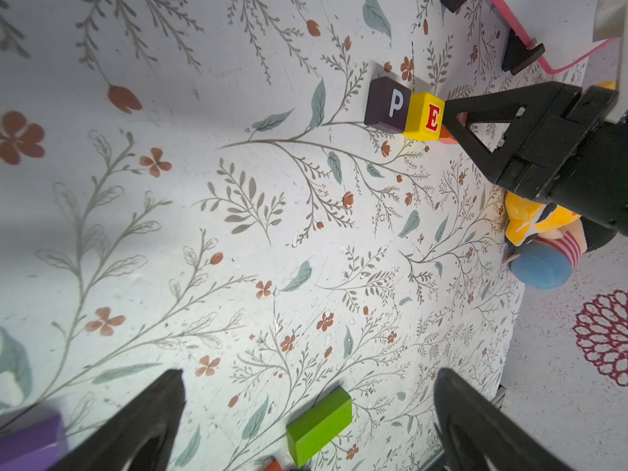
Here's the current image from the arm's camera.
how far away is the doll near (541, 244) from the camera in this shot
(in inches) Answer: 15.5 inches
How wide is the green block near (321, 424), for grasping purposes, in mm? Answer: 35 millimeters
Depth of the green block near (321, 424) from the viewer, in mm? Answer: 218 millimeters
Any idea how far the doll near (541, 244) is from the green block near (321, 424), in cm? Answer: 40.1 centimeters
